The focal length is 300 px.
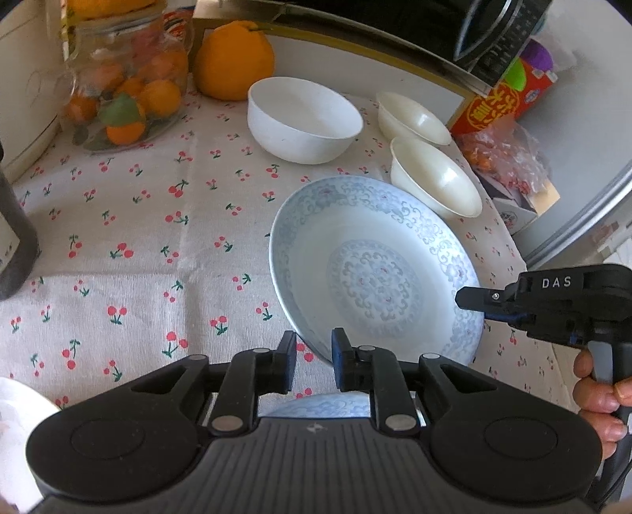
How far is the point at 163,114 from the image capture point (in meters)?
0.22

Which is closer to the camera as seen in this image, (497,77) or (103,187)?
(103,187)

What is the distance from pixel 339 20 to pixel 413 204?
26.9 centimetres

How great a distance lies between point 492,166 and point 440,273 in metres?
0.52

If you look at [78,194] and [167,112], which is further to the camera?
[167,112]

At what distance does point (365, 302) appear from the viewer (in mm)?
203

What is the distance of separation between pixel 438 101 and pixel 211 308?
0.52 m

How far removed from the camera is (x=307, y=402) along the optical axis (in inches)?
5.32

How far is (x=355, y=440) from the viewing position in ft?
0.17

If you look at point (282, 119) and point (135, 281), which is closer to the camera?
point (135, 281)

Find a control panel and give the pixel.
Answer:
[515, 41]

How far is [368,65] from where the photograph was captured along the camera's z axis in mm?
369

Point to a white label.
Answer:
(5,242)

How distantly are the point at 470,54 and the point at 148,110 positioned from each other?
1.447 feet

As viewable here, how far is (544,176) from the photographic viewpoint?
550mm

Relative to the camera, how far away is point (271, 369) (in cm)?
9.7

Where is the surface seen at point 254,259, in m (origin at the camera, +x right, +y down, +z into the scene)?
(-0.040, -0.006, 0.200)

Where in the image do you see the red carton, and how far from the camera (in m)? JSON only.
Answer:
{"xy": [497, 106], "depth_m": 0.554}

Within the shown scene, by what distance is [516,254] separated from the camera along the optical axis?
1.049 feet

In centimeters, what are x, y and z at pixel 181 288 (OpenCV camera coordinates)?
(-8.1, 1.3, 17.0)
